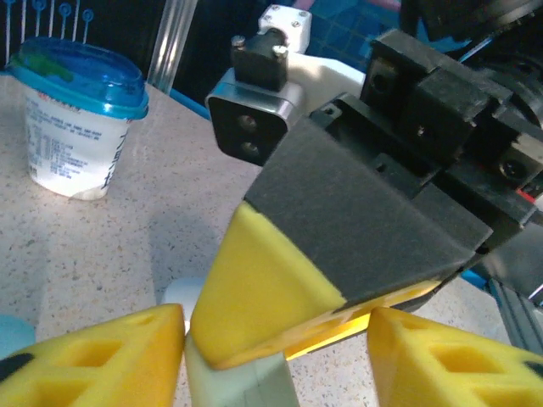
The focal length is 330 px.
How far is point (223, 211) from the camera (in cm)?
37.2
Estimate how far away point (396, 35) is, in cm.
10.0
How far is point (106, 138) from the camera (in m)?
0.258
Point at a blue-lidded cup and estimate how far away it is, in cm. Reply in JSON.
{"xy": [86, 93], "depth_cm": 23.7}
